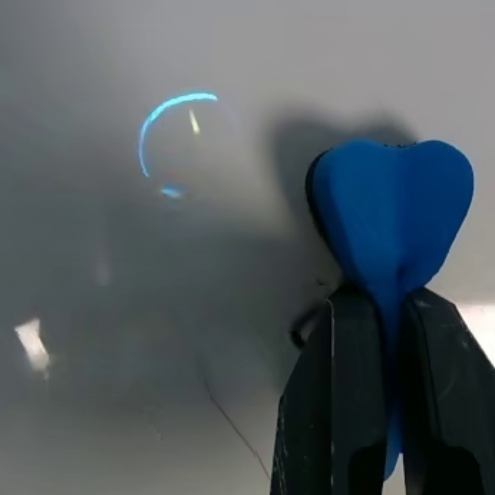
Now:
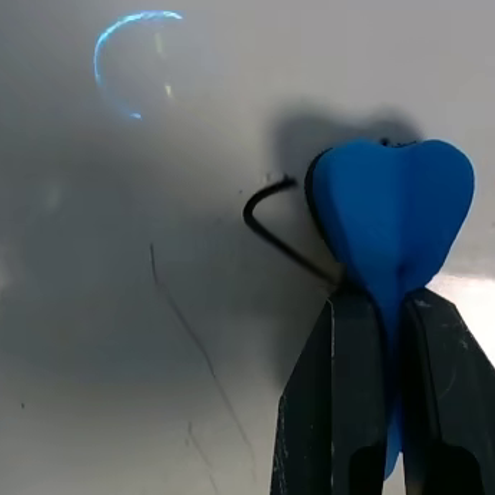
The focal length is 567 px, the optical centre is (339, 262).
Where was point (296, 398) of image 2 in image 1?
on the gripper
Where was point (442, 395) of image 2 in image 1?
on the gripper
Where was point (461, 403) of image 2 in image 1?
on the gripper
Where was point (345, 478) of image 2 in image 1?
on the gripper
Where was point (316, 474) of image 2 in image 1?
on the gripper
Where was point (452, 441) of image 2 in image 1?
on the gripper
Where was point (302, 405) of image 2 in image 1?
on the gripper
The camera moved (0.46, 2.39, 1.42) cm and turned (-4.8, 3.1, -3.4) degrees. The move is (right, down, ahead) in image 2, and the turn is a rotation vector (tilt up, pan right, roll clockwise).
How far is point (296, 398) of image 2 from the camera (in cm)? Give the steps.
Match in image 1: it moves with the camera, so can't triangulate
Depth by eye: about 9.0 cm
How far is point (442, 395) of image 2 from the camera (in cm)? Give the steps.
Match in image 1: it moves with the camera, so can't triangulate
Depth by eye: about 8.5 cm
